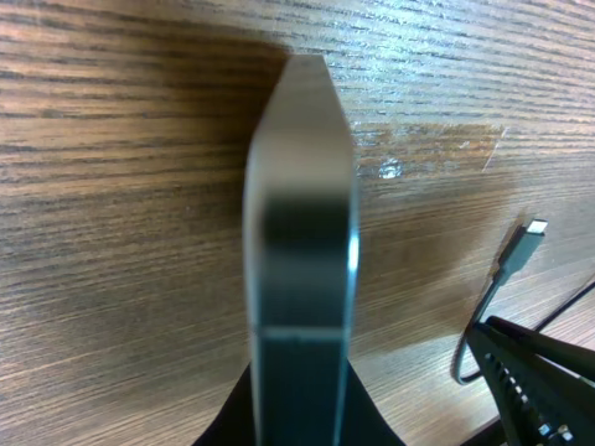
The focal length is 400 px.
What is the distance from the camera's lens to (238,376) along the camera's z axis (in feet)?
0.455

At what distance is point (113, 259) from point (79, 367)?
34mm

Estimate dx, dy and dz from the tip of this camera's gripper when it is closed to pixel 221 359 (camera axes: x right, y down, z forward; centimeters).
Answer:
(-2.4, 1.0, 3.3)

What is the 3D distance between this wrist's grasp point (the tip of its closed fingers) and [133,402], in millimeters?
57

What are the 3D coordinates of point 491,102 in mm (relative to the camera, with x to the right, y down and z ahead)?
(62, -39, 127)

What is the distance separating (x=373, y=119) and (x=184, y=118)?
0.164 feet

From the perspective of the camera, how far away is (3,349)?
8.8cm

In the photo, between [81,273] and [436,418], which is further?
[436,418]

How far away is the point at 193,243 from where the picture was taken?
3.86 inches

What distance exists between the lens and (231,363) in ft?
0.435

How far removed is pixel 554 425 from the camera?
18.3cm

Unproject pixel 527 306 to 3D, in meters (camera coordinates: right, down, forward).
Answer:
(0.154, 0.056, 0.266)

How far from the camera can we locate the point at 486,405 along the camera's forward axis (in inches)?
14.70

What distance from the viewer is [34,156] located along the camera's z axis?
7.0 centimetres

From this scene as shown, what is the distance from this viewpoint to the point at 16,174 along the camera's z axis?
71 millimetres

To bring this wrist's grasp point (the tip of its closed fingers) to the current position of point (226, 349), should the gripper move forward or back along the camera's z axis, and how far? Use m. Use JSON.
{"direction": "forward", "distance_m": 0.032}

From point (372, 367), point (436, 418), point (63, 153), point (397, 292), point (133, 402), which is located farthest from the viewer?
point (436, 418)

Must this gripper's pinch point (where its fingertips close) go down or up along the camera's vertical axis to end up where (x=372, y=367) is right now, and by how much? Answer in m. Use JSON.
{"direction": "down", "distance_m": 0.035}

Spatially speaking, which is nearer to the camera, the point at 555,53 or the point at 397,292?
the point at 555,53

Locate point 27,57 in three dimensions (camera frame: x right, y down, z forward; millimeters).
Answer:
(-42, -26, 63)

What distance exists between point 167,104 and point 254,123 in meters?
0.019

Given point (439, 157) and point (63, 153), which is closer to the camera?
point (63, 153)

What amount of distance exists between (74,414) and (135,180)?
0.072 m

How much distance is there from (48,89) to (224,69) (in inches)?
1.21

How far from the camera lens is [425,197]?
0.449 feet

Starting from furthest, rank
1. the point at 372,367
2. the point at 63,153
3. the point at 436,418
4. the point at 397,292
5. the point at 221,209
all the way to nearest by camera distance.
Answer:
1. the point at 436,418
2. the point at 372,367
3. the point at 397,292
4. the point at 221,209
5. the point at 63,153

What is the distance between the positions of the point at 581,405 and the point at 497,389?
4.6 cm
